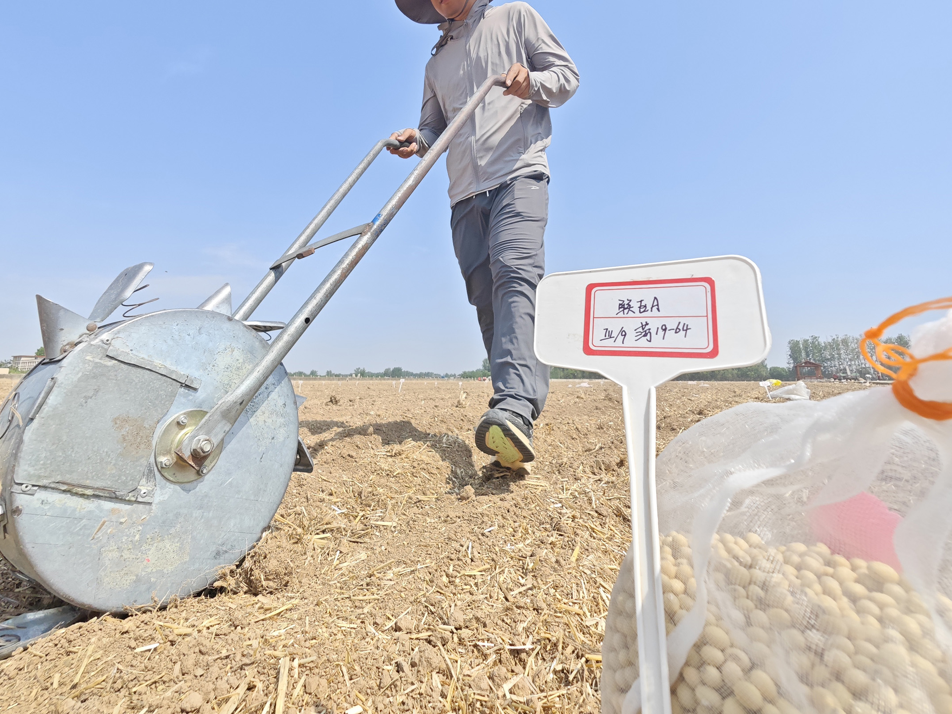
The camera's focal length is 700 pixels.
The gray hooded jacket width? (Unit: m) Roughly 0.43 metres
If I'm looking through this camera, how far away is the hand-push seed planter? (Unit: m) Roughly 1.27 metres
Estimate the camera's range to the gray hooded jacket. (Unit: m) Roughly 2.15 metres
